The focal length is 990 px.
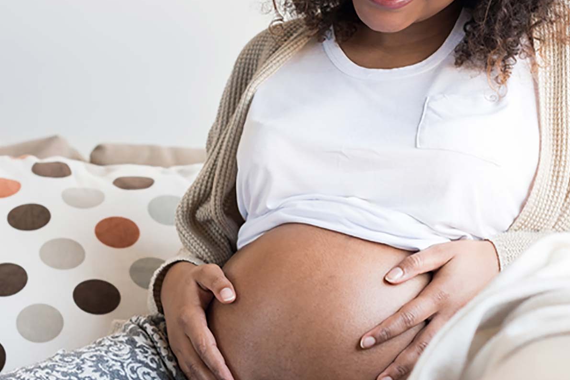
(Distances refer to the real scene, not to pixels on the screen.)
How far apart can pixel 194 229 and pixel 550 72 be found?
0.50 m

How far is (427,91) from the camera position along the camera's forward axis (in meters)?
1.17

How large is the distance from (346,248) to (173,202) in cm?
56

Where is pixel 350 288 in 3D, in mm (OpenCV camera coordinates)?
(69, 105, 1052)

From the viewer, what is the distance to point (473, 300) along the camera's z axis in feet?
2.30

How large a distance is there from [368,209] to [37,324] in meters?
0.55

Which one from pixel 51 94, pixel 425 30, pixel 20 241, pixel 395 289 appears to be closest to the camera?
pixel 395 289

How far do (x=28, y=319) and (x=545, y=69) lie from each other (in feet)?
2.54

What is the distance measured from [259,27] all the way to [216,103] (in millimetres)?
171

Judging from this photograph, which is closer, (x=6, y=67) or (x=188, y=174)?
(x=188, y=174)

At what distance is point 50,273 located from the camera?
56.7 inches

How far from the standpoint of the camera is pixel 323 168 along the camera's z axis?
1.17m

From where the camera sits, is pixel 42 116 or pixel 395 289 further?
pixel 42 116

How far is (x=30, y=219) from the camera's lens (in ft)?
4.93

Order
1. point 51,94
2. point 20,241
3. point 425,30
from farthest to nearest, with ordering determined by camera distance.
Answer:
point 51,94 → point 20,241 → point 425,30

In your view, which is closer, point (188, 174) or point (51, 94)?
point (188, 174)

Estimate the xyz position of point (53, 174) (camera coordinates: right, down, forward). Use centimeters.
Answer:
(-38, -3, 160)

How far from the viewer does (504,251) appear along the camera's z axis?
1093 mm

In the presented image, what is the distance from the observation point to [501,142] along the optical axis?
3.74 feet

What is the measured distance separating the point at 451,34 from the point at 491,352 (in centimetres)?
65

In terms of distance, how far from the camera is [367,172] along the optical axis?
1143 mm

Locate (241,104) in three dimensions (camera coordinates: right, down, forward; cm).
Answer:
(-6, -11, 129)

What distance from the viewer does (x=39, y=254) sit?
1458mm
